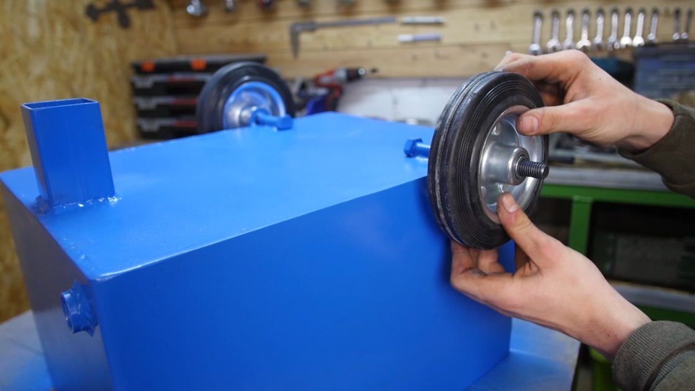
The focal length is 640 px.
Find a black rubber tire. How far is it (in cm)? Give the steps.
Pixel: (466, 155)
Edge pixels: (455, 240), (491, 72)
Size in the image = sqrt((491 - 455)**2 + (240 - 72)**2) = 172 px
True size ~ 17.4 cm
Distance = focal length * true size / size in the image = 640 * 17.4 / 172 = 64.7 cm
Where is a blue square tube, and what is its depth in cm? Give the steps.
Pixel: (69, 151)
Edge pixels: (52, 101), (85, 201)
Size in the image = sqrt((85 - 52)**2 + (201 - 101)**2) = 105 px
True size ~ 10.5 cm
Distance = focal length * true size / size in the image = 640 * 10.5 / 105 = 64.0 cm
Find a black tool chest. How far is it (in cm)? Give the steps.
Pixel: (174, 92)
Edge pixels: (136, 121), (261, 54)
Size in the image = sqrt((261 - 136)**2 + (121 - 54)**2) = 142 px
True size ~ 39.7 cm
Distance = focal length * true size / size in the image = 640 * 39.7 / 142 = 178.9 cm
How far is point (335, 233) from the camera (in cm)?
62.4
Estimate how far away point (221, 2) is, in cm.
191.9
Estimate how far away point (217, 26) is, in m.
1.962
